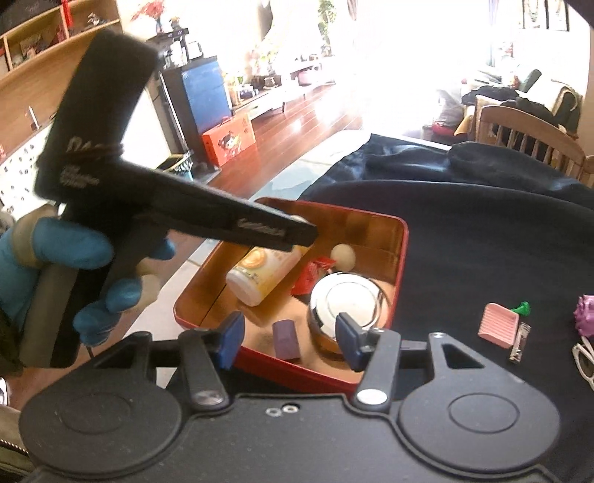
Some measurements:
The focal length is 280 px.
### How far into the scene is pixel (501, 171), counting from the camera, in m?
0.36 m

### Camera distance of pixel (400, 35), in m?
3.05 m

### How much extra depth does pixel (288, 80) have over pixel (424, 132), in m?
0.54 m

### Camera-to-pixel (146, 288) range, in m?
0.15 m

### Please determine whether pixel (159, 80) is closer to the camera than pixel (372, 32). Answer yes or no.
yes

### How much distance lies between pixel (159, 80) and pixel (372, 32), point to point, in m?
3.49 m

